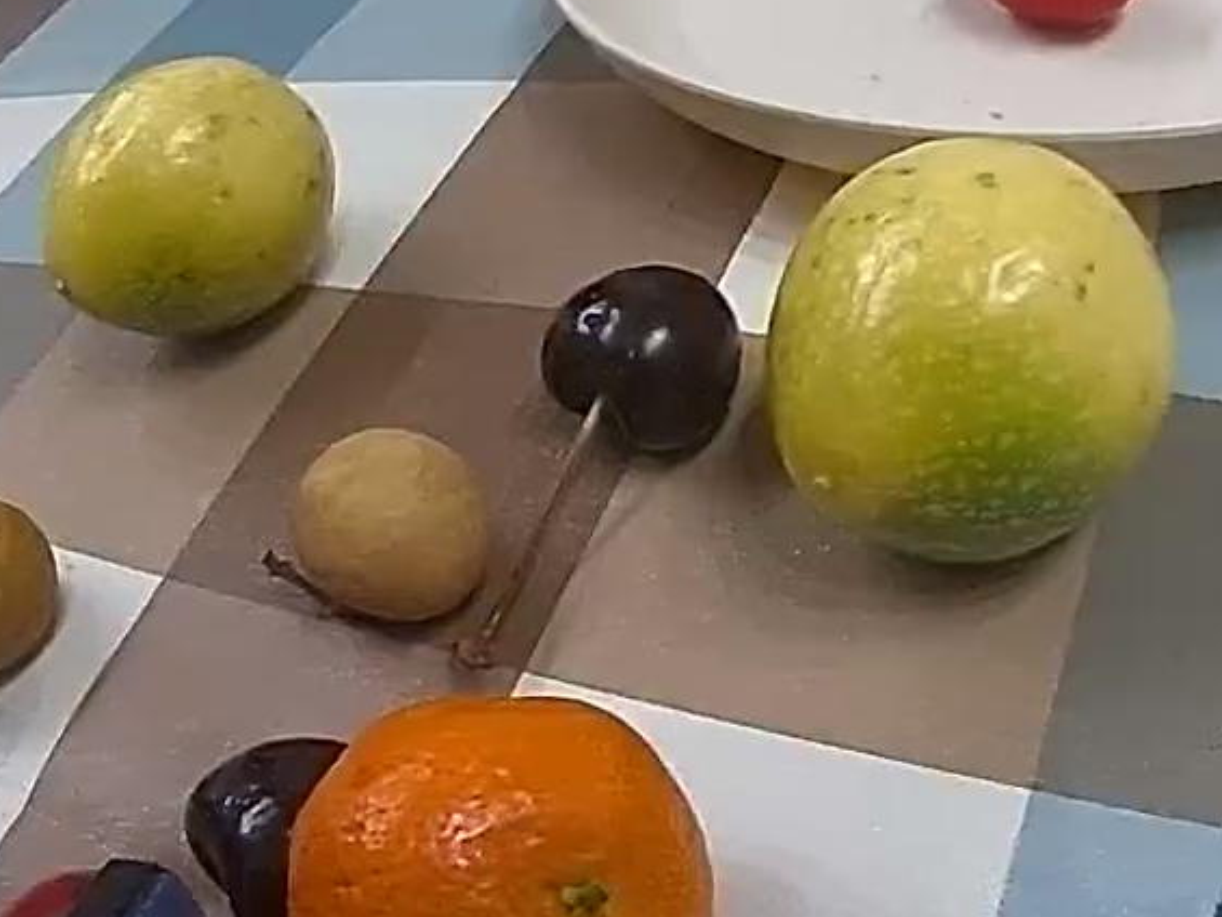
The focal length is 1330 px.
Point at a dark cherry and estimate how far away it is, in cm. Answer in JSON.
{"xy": [647, 344], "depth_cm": 17.5}
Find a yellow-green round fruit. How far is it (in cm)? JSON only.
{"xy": [972, 314], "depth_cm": 13.4}
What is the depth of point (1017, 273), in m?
0.135
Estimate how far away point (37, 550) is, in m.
0.182
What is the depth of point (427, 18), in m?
0.290
